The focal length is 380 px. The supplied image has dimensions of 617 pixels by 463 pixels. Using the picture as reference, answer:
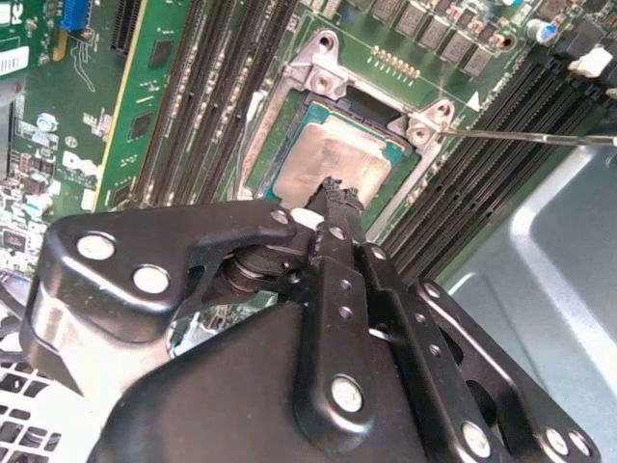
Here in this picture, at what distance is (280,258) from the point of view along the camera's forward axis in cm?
10.8

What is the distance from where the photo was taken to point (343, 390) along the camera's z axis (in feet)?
0.205

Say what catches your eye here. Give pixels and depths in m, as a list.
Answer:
- cpu (340,155): 0.164 m
- thin locking lever (540,137): 0.116 m

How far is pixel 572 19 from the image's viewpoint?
5.44 inches

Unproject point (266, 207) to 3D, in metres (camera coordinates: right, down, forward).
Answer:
(-0.012, -0.006, 0.112)

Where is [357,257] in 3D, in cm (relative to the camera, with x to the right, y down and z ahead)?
(1.6, 0.9, 12.5)

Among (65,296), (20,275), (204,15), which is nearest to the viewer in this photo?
(65,296)

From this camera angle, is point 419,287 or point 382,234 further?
point 382,234

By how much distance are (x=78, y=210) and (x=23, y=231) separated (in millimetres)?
37

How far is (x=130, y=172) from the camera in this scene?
6.38 inches

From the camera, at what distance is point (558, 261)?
16.0cm

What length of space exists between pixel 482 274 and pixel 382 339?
125 millimetres

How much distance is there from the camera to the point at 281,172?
0.169 metres

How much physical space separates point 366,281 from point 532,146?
4.43 inches

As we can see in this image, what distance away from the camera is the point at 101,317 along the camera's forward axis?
64mm

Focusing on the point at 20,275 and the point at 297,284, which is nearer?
the point at 297,284

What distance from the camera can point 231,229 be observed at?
95 mm

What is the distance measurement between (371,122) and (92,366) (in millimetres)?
136
